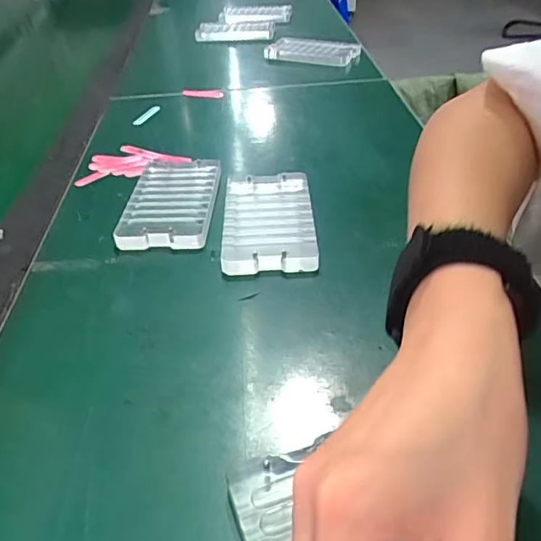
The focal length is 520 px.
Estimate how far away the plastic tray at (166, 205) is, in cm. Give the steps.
Edge pixels: (116, 248), (219, 161)
Real size ≈ 11.2 cm
Size in the image = √((219 − 116)² + (248 − 161)²) = 135 px
Depth = focal length × real size / size in the image = 520 × 11.2 / 135 = 43.1 cm
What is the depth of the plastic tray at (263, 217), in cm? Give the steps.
Edge pixels: (284, 172), (284, 273)
Real size ≈ 7.8 cm
Size in the image = 273 − 172 = 101 px
Depth = focal length × real size / size in the image = 520 × 7.8 / 101 = 40.2 cm
